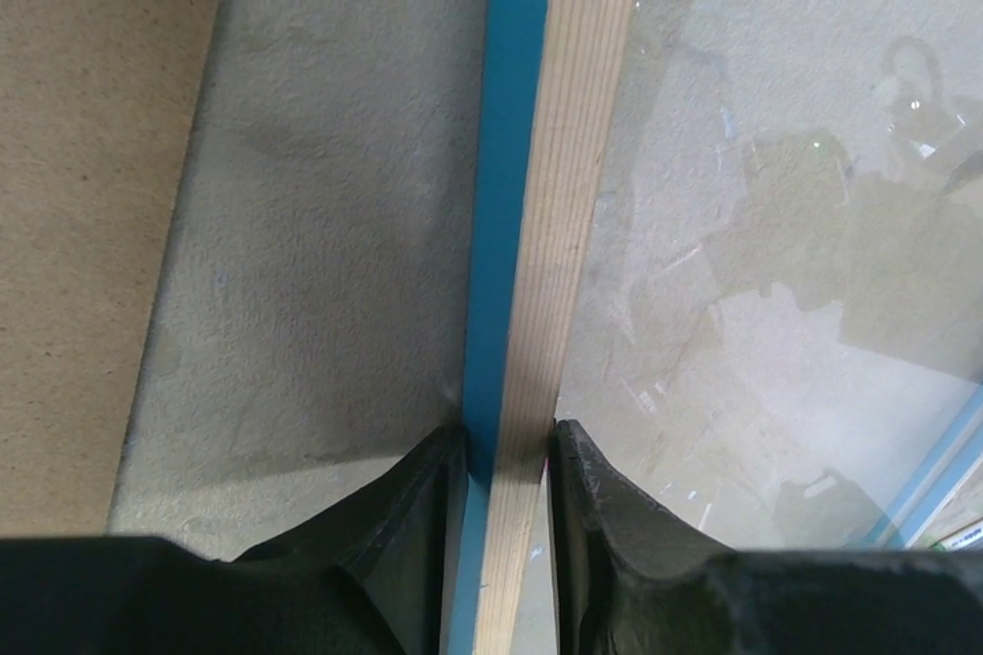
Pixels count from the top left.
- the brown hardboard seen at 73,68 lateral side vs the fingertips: left
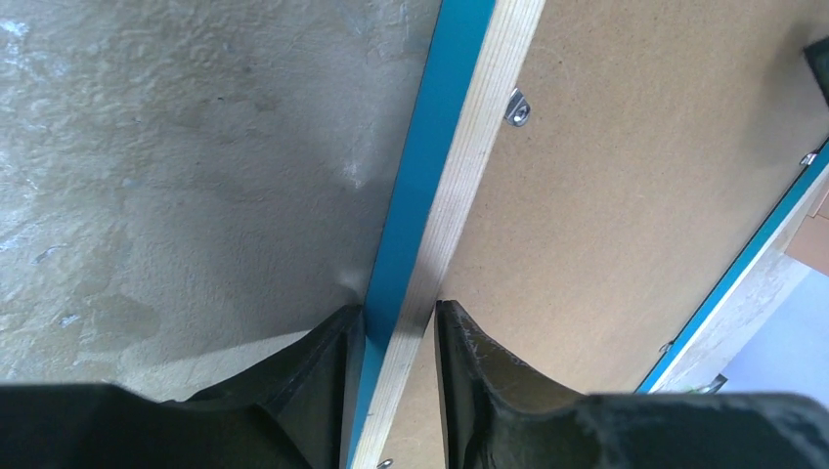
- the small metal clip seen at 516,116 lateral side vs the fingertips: right
